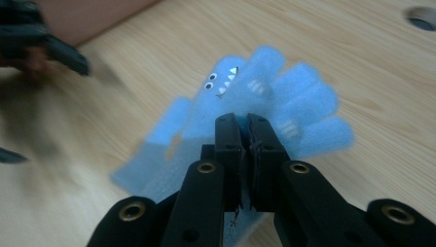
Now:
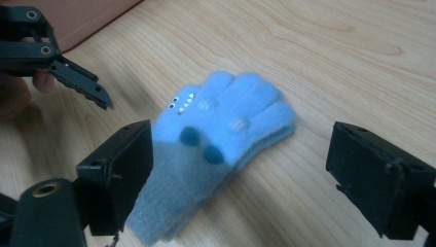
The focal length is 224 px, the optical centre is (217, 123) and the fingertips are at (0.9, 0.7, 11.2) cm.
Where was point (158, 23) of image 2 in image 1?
[145, 39]
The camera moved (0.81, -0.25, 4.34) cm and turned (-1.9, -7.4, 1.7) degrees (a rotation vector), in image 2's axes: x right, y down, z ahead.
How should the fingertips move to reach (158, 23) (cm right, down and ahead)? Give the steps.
In image 1: (145, 39)
Lens distortion: small, but the parallax is too slight for a reliable depth
Estimated depth ≈ 25.2 cm
Right of the camera = (x − centre x) × depth ÷ focal length = (158 − 217) × 25.2 ÷ 224 = -6.6 cm
Down from the camera = (y − centre y) × depth ÷ focal length = (23 − 123) × 25.2 ÷ 224 = -11.2 cm
Offset = (right, down, depth) − fingertips = (-6.6, -11.2, 25.2) − (0.9, 0.7, 11.2) = (-7.5, -11.9, 14.0) cm
Between the fingers? no
